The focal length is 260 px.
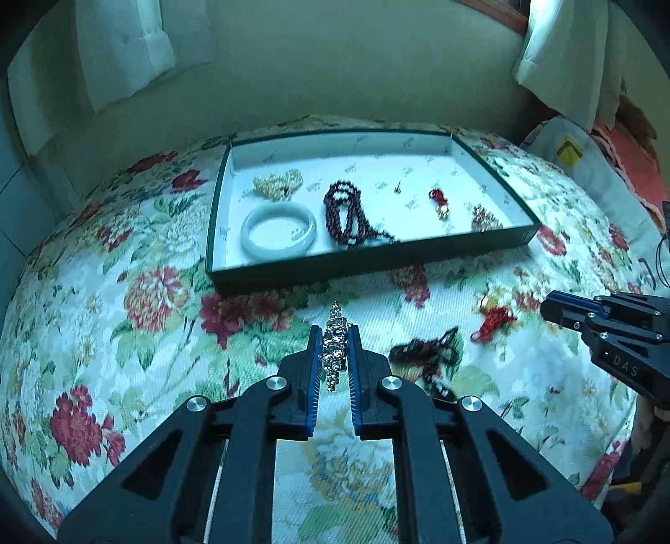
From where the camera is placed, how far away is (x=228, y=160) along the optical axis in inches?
10.85

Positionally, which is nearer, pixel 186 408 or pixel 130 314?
pixel 186 408

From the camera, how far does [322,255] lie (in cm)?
17.5

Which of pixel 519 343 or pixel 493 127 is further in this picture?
pixel 493 127

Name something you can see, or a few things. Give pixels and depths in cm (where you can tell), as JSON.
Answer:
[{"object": "tiny pin", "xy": [397, 188], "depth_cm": 28.1}, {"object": "rhinestone clip", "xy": [335, 347], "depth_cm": 11.4}, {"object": "green tray", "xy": [369, 262], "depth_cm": 19.8}, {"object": "floral tablecloth", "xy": [138, 318], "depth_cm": 17.3}, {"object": "red-knotted gold charm", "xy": [439, 203], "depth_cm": 26.9}, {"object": "pale bangle", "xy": [279, 230]}]

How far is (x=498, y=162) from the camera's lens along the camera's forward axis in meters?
0.37

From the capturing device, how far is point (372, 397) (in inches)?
2.78

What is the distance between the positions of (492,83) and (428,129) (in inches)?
13.06

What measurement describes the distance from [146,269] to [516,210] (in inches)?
16.43

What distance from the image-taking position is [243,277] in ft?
0.57

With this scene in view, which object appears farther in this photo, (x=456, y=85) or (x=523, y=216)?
(x=456, y=85)

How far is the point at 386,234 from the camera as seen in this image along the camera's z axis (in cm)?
23.2

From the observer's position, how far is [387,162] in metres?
0.32

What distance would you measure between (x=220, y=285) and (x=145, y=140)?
0.48 m

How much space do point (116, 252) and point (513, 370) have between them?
0.41m

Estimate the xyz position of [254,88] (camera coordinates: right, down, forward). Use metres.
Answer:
(-0.161, -0.368, 0.407)

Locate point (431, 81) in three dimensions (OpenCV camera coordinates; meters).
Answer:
(0.238, -0.464, 0.476)

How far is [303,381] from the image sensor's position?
0.255 ft
